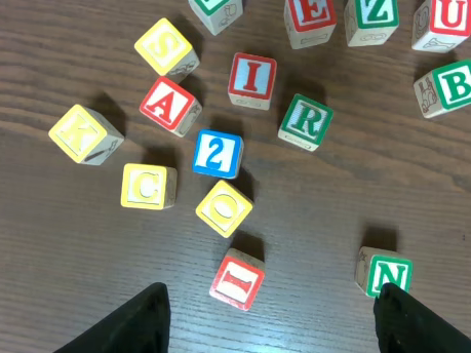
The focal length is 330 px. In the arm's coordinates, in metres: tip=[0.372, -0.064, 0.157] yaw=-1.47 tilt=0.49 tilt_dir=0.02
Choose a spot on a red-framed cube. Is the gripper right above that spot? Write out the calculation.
Red-framed cube: pixel (170, 107)
Spot straight below the gripper: (259, 234)
Offset right in the image ≈ -0.062 m
Offset up in the image ≈ 0.091 m
Image right, in the arm's axes = (cos(yaw), sin(yaw)) = (cos(-1.47), sin(-1.47)) = (0.101, -0.995)
Image up, in the arm's axes = (-sin(yaw), cos(yaw)) = (0.995, 0.101)
Move = offset right × image right + offset up × image up = -0.062 × (0.101, -0.995) + 0.091 × (0.995, 0.101) = (0.084, 0.071) m
Target = tip + move = (0.372, -0.064) + (0.084, 0.071) = (0.456, 0.007) m
Length of the move = √(0.084² + 0.071²) = 0.110 m
Lined up (within 0.02 m)? 0.110 ≥ 0.02, so no
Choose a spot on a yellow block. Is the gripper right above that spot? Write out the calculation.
Yellow block: pixel (163, 46)
Spot straight below the gripper: (259, 234)
Offset right in the image ≈ -0.067 m
Offset up in the image ≈ 0.132 m
Image right, in the arm's axes = (cos(yaw), sin(yaw)) = (cos(-1.47), sin(-1.47)) = (0.101, -0.995)
Image up, in the arm's axes = (-sin(yaw), cos(yaw)) = (0.995, 0.101)
Move = offset right × image right + offset up × image up = -0.067 × (0.101, -0.995) + 0.132 × (0.995, 0.101) = (0.125, 0.080) m
Target = tip + move = (0.372, -0.064) + (0.125, 0.080) = (0.497, 0.016) m
Length of the move = √(0.125² + 0.080²) = 0.148 m
Lined up (within 0.02 m)? 0.148 ≥ 0.02, so no
